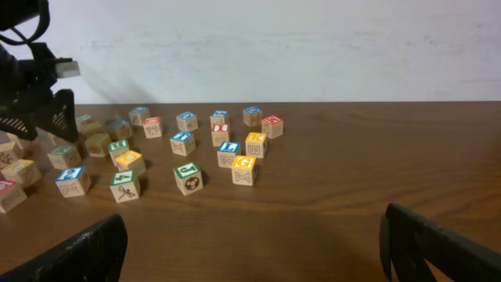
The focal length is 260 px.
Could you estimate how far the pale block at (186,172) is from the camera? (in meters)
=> about 0.345 m
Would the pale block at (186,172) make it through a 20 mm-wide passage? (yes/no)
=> no
